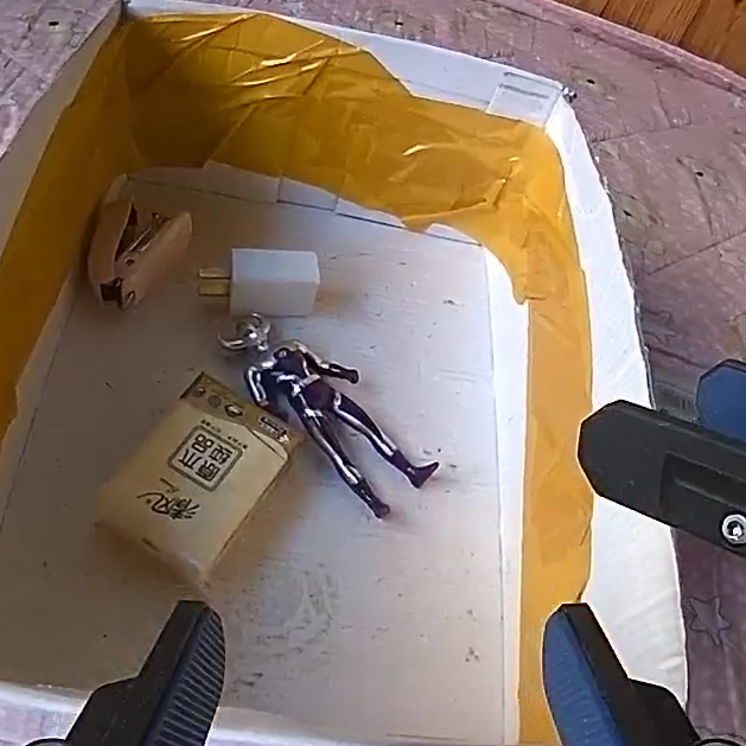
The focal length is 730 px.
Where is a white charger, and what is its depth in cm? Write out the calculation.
Position in the image: (274, 280)
Endpoints: (198, 280), (319, 284)
Apparent span = sqrt((319 - 198)^2 + (284 - 280)^2) = 121 px
Actual span: about 6.0 cm
Depth = focal length * actual span / apparent span = 730 * 6.0 / 121 = 36.2 cm
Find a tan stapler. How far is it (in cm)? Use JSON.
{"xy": [132, 241], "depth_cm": 34.6}
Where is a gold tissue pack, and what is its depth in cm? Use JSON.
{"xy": [193, 480], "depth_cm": 27.7}
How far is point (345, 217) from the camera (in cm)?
41.0
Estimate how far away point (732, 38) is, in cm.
63.0
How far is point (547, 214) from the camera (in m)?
0.34
